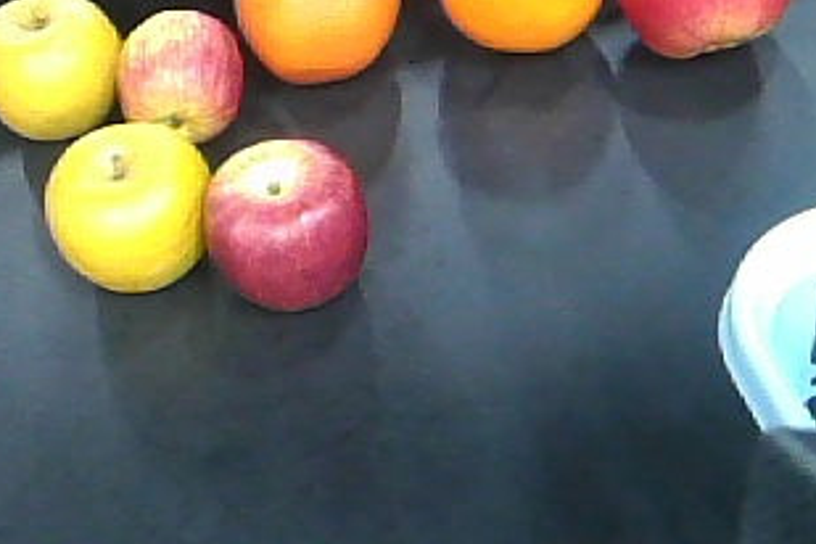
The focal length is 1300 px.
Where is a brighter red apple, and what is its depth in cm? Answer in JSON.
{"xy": [289, 225], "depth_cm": 58.3}
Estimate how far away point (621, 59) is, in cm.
71.8
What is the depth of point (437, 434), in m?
0.566
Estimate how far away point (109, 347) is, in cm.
62.4
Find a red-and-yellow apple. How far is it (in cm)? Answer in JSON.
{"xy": [183, 64], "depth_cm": 67.6}
